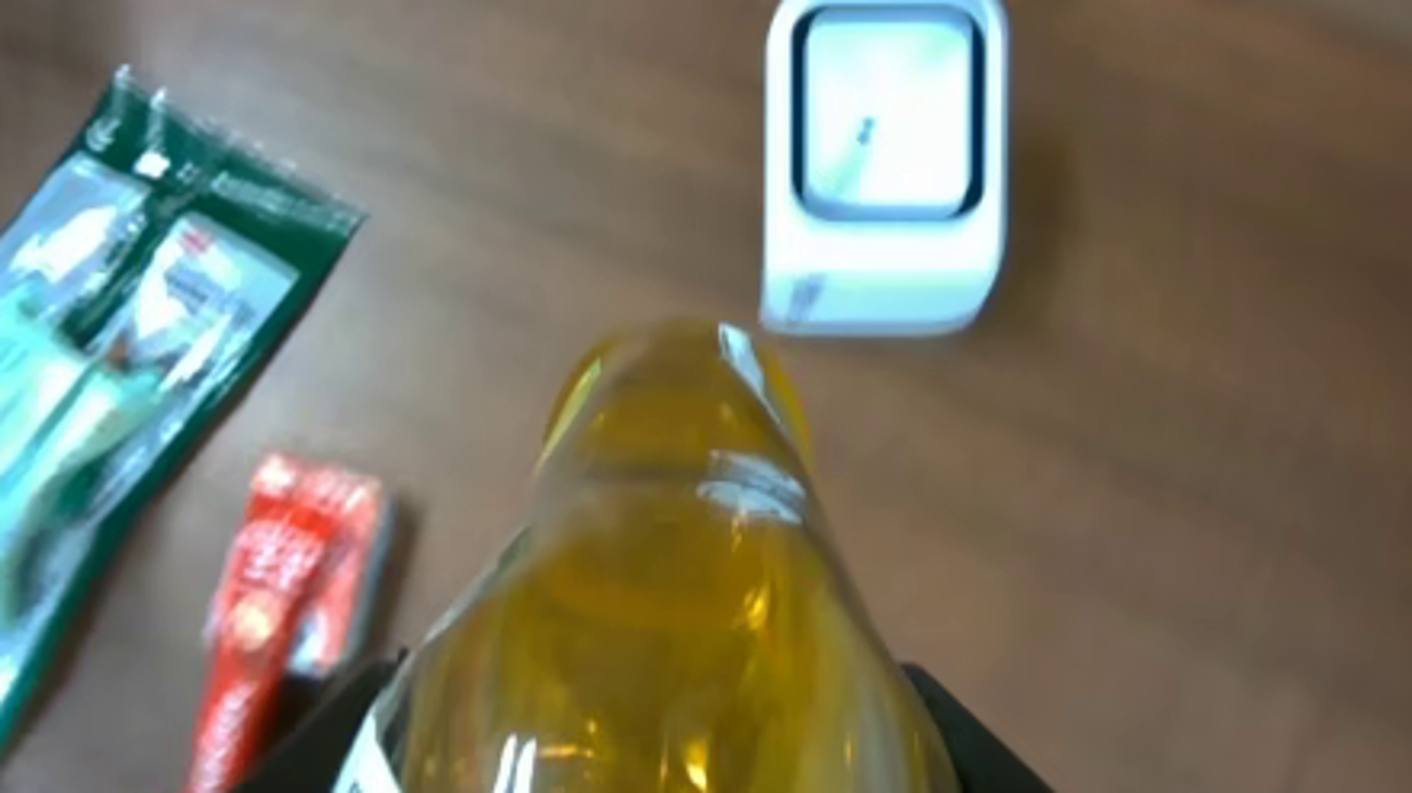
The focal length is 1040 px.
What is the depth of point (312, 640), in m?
0.398
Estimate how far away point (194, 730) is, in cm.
41.6
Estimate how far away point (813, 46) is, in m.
0.389
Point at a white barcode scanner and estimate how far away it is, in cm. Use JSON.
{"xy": [887, 33], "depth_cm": 38.7}
